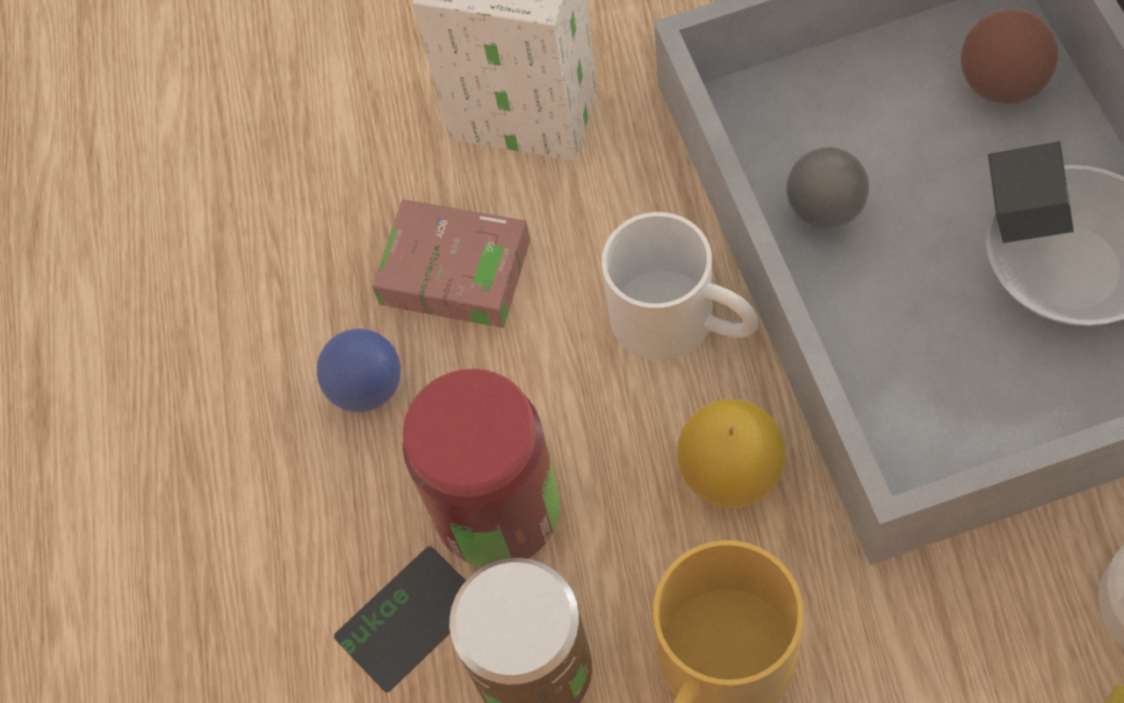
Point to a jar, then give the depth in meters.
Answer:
(481, 466), 0.924 meters

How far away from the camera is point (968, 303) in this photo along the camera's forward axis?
3.575 ft

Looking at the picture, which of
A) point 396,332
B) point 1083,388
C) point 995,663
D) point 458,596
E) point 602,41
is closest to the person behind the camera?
point 458,596

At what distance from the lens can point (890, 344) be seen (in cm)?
108.2

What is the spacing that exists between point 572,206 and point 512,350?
0.122 m

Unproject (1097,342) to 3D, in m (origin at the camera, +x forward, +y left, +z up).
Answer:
(1.068, -0.356, 0.006)

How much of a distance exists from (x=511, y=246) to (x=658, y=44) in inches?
7.14

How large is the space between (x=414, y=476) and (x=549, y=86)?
0.306 meters

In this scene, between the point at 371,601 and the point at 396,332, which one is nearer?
the point at 371,601

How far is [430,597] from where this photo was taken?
1.034 m

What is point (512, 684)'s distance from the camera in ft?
2.949

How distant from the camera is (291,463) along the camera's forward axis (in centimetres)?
108.7

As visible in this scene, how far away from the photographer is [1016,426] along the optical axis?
1047 mm

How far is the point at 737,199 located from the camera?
1060 millimetres

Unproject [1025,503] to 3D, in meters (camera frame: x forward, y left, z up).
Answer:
(1.010, -0.292, -0.096)

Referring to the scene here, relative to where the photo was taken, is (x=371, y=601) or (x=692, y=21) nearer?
(x=371, y=601)

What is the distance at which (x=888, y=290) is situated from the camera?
1.100 metres

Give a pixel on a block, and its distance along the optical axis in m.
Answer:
(1030,192), 1.027 m

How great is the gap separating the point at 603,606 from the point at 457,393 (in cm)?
18.0
